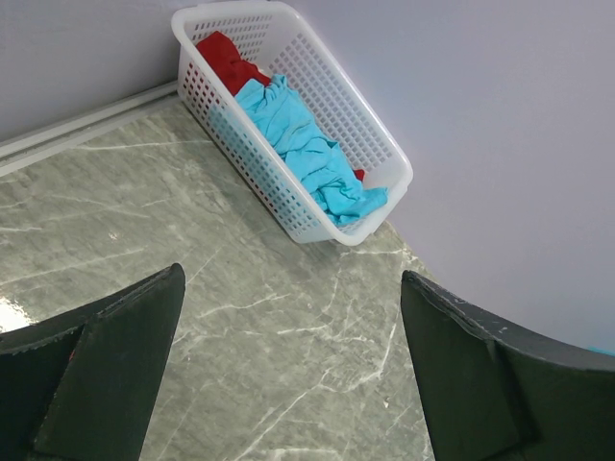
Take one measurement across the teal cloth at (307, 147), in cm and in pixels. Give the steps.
Real size ≈ 24.2 cm
Endpoints: (248, 81), (366, 213)
Apparent size = √((366 - 248)² + (213 - 81)²) = 177 px
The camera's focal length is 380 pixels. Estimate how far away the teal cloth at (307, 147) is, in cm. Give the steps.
Depth = focal length × real size / apparent size = 380 × 24.2 / 177 = 52.0 cm
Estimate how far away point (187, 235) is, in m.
0.439
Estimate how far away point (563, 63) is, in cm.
46.6
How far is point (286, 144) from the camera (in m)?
0.496
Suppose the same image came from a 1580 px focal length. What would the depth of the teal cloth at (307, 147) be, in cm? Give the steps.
Depth = focal length × real size / apparent size = 1580 × 24.2 / 177 = 216.0 cm
